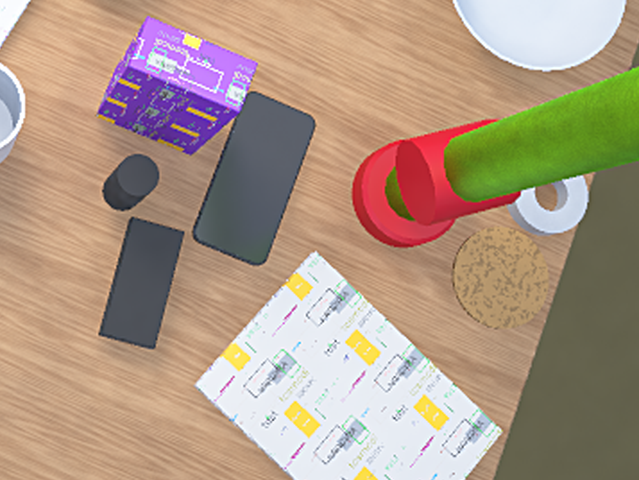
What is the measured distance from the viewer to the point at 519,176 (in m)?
0.927

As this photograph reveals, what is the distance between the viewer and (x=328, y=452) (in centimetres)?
112.7

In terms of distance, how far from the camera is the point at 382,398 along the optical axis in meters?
1.146

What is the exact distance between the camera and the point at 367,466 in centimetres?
113.5

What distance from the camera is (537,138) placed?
87.9 cm

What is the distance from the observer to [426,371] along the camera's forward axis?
1.161 metres

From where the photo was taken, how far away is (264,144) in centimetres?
114.7

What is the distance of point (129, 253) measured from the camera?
1.089m

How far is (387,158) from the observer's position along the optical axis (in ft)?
3.772
